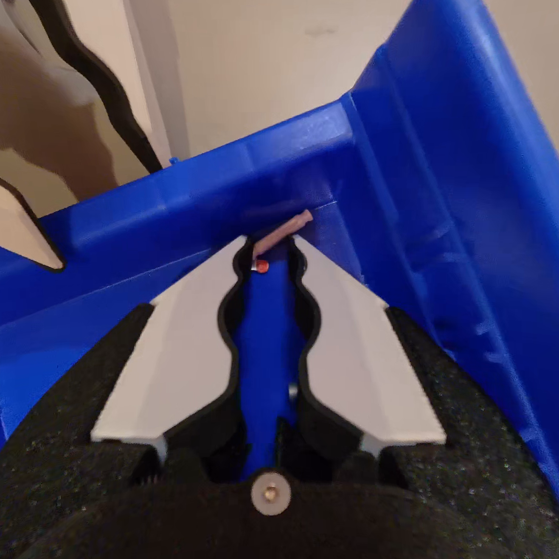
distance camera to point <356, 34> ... 15.9cm
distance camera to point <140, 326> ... 8.7cm
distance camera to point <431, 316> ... 9.7cm
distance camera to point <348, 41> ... 15.9cm
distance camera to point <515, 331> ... 6.6cm
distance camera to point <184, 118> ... 16.4cm
